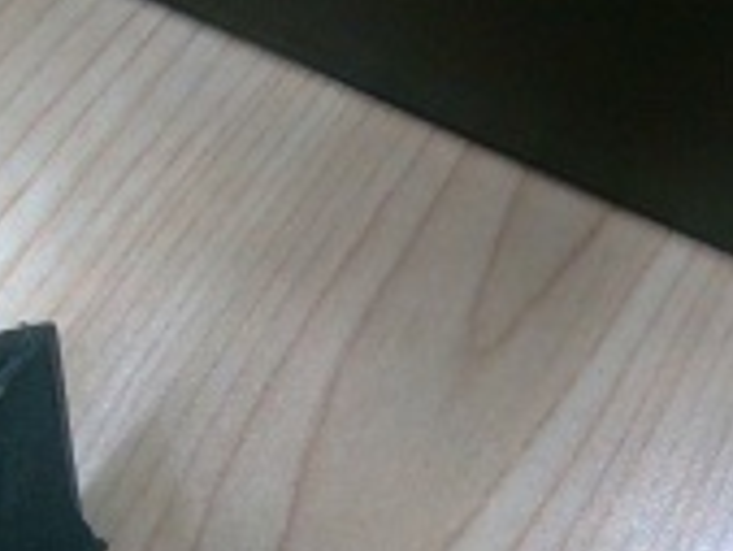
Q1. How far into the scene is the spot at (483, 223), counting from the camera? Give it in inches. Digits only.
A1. 4.3

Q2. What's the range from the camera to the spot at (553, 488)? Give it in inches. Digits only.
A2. 3.7

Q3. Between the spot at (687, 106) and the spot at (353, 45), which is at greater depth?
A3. spot at (353, 45)

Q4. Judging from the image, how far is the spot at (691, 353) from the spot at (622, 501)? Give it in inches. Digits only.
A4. 0.7

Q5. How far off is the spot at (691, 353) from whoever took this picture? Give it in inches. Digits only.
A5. 4.0

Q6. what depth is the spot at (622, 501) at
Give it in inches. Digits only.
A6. 3.7

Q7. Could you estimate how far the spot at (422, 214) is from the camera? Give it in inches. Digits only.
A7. 4.4

